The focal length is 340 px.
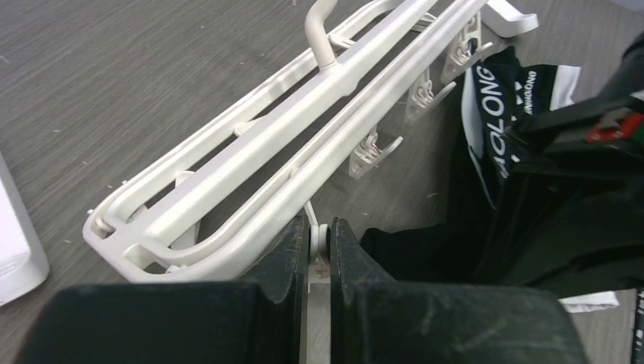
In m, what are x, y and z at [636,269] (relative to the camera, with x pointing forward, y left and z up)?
(0.119, -0.111, -0.031)

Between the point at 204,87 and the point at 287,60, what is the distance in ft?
0.266

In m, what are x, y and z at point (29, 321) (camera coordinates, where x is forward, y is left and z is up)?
(0.032, 0.028, -0.013)

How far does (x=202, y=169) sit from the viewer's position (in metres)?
0.148

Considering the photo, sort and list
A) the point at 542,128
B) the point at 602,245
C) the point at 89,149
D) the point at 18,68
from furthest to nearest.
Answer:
the point at 18,68 > the point at 89,149 > the point at 542,128 > the point at 602,245

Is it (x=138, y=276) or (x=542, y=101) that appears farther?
(x=542, y=101)

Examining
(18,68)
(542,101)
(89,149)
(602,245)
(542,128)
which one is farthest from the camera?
(542,101)

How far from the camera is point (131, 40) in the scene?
298 millimetres

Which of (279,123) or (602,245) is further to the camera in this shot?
(279,123)

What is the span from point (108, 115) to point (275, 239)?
7.85 inches

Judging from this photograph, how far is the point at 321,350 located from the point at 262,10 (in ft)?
1.033

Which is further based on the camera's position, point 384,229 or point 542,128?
point 384,229

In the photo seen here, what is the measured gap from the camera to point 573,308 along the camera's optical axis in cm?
3.3

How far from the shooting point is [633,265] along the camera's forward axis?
0.388 feet

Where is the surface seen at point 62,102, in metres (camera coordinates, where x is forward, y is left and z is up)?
(0.258, 0.198, 0.061)

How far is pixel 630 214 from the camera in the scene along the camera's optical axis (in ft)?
0.323

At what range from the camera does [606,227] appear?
0.111 meters

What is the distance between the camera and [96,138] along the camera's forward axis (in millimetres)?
249

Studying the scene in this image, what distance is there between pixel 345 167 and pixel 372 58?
0.108 metres

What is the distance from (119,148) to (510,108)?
31.4 centimetres

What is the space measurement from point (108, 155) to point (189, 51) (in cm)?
11.9

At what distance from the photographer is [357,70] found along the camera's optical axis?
6.95 inches

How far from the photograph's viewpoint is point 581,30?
1.426ft
